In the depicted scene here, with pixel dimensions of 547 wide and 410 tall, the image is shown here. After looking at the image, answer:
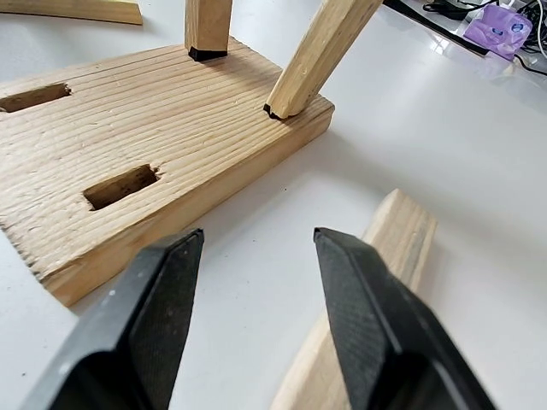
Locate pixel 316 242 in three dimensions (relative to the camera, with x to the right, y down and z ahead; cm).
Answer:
(1.8, 0.8, 10.0)

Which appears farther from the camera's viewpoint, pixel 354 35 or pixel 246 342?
pixel 354 35

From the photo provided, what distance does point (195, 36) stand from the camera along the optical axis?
7.67 inches

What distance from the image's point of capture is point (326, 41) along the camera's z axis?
0.493ft

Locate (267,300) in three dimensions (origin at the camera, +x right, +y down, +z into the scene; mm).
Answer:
(0, 42, 135)

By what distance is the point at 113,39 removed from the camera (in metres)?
0.241

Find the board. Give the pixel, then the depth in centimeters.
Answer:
[129,129], 14.7 centimeters

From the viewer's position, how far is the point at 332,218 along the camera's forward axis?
178 mm

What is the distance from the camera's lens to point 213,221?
15.5 centimetres

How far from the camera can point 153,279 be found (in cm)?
6.4

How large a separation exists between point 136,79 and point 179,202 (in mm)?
104

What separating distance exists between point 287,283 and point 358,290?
82mm

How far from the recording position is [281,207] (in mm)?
173

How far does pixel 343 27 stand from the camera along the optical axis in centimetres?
14.5

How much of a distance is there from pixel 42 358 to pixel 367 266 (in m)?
0.130

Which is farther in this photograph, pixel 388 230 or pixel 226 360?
pixel 388 230

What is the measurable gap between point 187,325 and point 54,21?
1.058ft

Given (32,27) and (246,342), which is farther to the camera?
(32,27)
